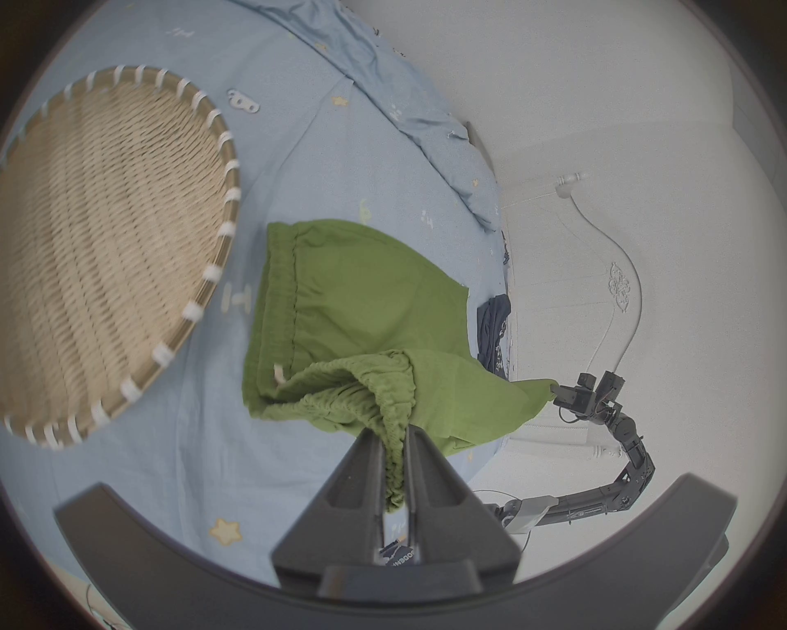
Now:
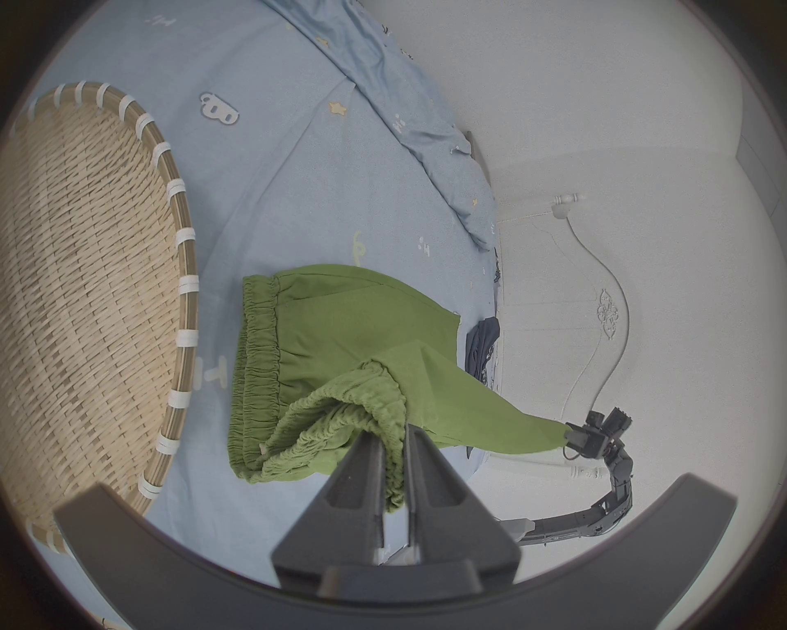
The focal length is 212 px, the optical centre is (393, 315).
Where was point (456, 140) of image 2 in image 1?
[452, 125]
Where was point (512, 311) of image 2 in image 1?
[523, 291]
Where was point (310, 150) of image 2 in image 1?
[319, 133]
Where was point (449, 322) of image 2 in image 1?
[457, 292]
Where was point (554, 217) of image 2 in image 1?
[559, 196]
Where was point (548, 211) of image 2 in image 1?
[552, 191]
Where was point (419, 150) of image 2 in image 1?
[416, 135]
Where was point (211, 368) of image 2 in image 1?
[238, 293]
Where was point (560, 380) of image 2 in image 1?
[576, 356]
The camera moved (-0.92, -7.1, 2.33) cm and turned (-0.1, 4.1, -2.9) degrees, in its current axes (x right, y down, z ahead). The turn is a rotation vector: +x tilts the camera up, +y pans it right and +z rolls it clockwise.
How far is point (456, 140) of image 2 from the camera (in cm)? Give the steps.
Match in image 1: (452, 125)
Lens distortion: too large to triangulate
Depth ≈ 50.9 cm
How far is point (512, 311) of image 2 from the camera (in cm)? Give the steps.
Match in image 1: (523, 291)
Lens distortion: too large to triangulate
Depth ≈ 99.1 cm
